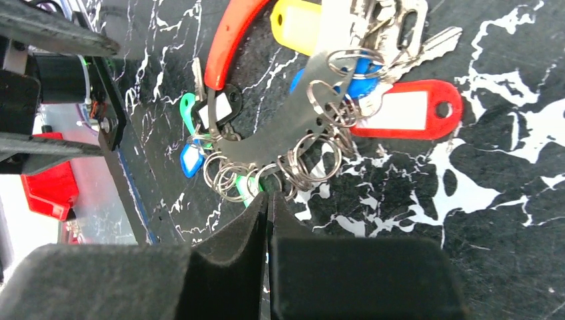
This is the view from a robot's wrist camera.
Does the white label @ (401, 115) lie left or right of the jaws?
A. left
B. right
B
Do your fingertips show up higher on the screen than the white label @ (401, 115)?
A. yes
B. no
B
